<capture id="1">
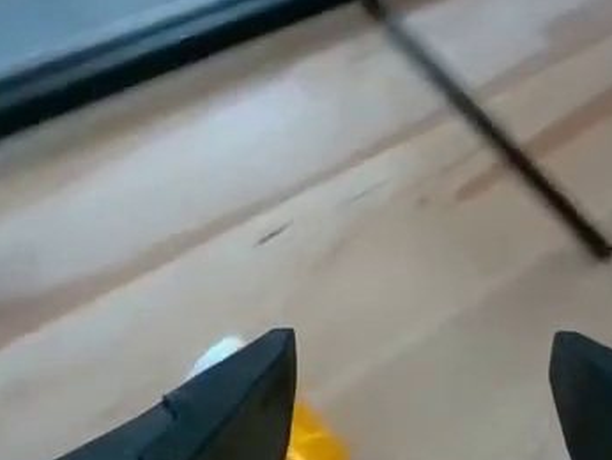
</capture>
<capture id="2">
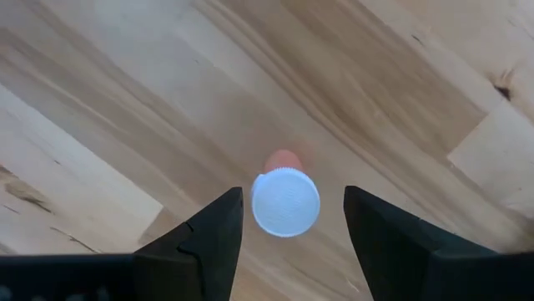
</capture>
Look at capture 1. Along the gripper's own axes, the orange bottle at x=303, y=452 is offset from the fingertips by 3.9 centimetres left, 8.0 centimetres down and 7.3 centimetres forward.
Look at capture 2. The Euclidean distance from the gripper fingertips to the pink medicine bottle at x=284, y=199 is 0.9 centimetres.
